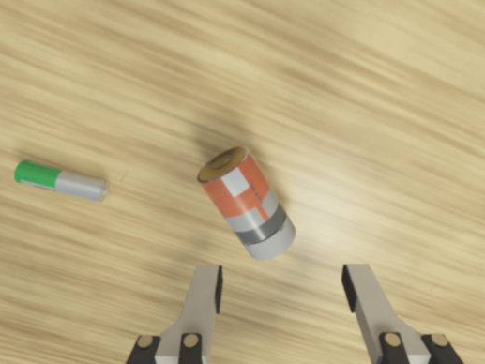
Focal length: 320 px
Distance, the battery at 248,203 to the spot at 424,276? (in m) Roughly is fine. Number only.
0.15
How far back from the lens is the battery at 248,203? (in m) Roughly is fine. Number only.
0.17
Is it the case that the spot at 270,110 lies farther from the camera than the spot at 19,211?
No.
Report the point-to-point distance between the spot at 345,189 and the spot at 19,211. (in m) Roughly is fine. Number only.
0.22
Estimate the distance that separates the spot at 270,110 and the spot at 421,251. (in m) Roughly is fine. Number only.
0.15
